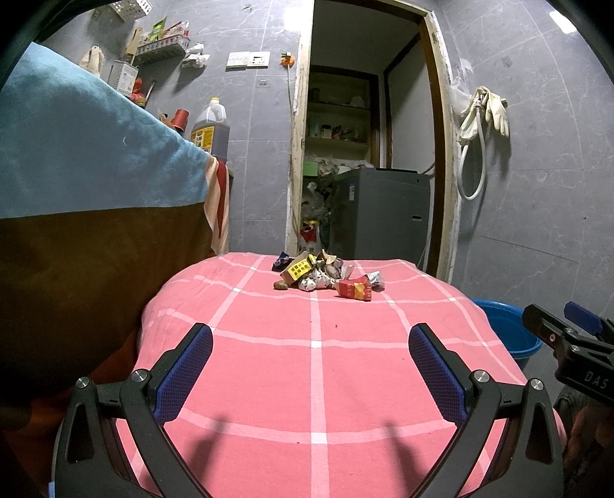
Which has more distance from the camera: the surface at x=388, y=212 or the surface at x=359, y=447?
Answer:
Looks like the surface at x=388, y=212.
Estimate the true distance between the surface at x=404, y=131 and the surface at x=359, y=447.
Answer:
Approximately 198.5 cm.
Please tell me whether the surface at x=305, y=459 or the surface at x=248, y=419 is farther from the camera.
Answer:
The more distant is the surface at x=248, y=419.
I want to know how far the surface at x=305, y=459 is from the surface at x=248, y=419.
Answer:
Approximately 4.7 cm.
